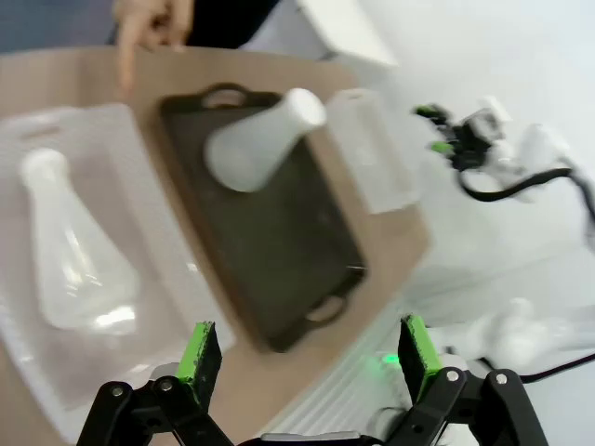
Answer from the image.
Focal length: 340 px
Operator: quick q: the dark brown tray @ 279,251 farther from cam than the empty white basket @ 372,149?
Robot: No.
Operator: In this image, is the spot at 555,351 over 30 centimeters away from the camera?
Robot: Yes.
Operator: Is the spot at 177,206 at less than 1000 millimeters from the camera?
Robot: Yes.
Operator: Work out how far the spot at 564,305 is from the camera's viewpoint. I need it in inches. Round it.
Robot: The camera is separated from the spot at 564,305 by 54 inches.
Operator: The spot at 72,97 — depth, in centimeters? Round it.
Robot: Measured from the camera, the spot at 72,97 is 34 centimeters away.
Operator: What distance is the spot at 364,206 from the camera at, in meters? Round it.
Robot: The spot at 364,206 appears at a camera distance of 0.74 meters.
